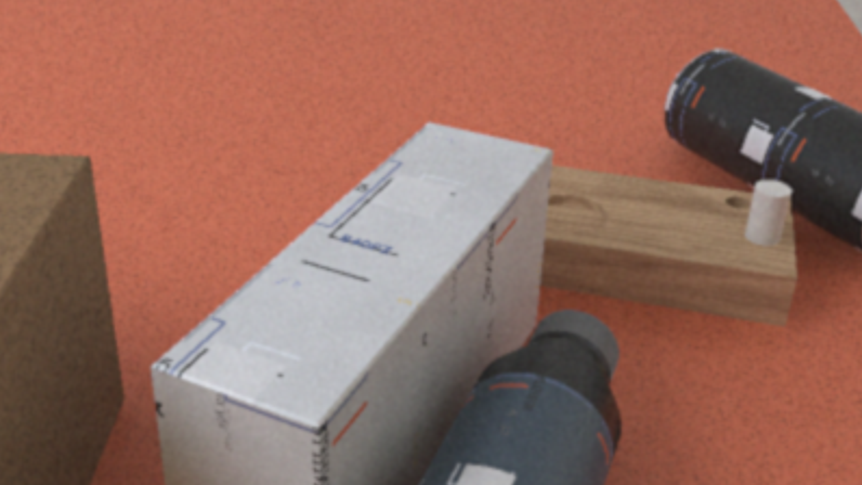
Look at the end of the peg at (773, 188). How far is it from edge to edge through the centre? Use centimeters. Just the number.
1.4
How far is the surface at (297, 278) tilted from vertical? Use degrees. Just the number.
90
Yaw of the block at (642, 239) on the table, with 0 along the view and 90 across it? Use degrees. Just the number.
77
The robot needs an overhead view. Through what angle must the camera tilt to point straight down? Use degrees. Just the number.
59
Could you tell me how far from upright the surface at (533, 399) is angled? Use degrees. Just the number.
88
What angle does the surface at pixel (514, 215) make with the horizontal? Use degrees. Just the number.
89
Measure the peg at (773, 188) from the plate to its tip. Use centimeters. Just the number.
2.2
